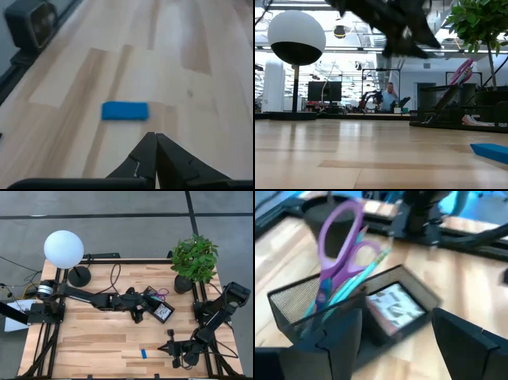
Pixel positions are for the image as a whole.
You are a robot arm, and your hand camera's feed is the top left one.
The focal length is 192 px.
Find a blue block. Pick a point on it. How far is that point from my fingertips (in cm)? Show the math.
Where the fingertips would meet: at (155, 140), depth ≈ 10.9 cm
Blue block: at (125, 110), depth ≈ 20.3 cm
Ahead = object depth - fingertip depth = 20.3 - 10.9 = 9.4 cm
Right of the fingertips ≈ -2.3 cm
Down from the fingertips ≈ -1.5 cm
Straight-line distance = √(ahead² + right² + down²) = √(9.4² + (-2.3)² + (-1.5)²) = 9.8 cm
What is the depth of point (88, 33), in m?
0.288
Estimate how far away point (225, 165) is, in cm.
18.9
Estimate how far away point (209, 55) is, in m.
0.308
